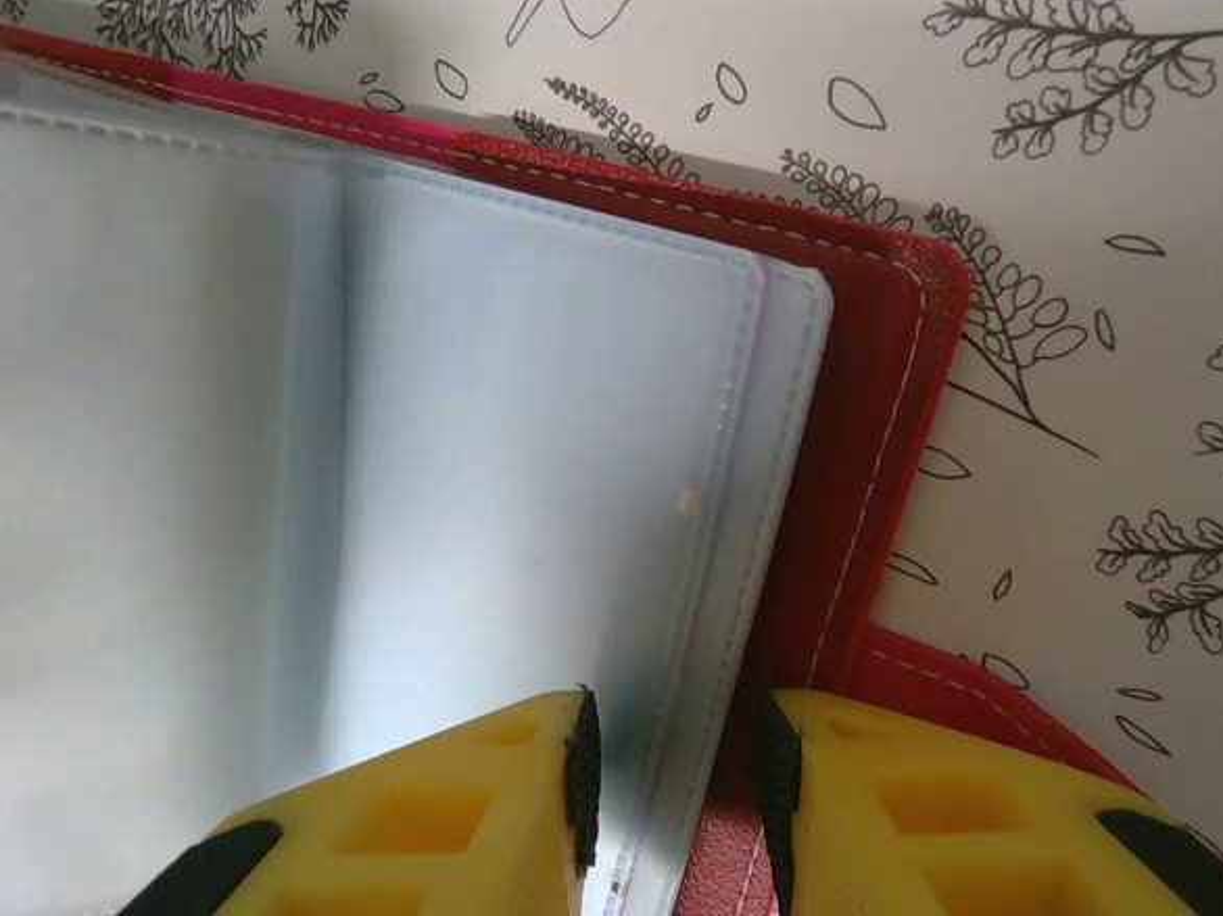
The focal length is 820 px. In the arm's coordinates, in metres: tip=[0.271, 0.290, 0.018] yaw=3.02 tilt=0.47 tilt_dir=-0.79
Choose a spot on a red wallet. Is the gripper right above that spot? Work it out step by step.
Red wallet: at (898, 284)
Spot straight below the gripper: (684, 725)
Error right in the picture ≈ 0.022 m
Error up in the picture ≈ 0.049 m
Picture right, in the arm's axes = (cos(yaw), sin(yaw)) = (cos(3.02), sin(3.02)) = (-0.993, 0.121)
Picture up, in the arm's axes = (-sin(yaw), cos(yaw)) = (-0.121, -0.993)
Move = error right · picture right + error up · picture up = 0.022 · (-0.993, 0.121) + 0.049 · (-0.121, -0.993) = (-0.028, -0.046) m
Target = tip + move = (0.271, 0.290) + (-0.028, -0.046) = (0.243, 0.244) m
Distance to move = √((-0.028)² + (-0.046)²) = 0.054 m
Lined up (within 0.02 m)? 0.054 ≥ 0.02, so no
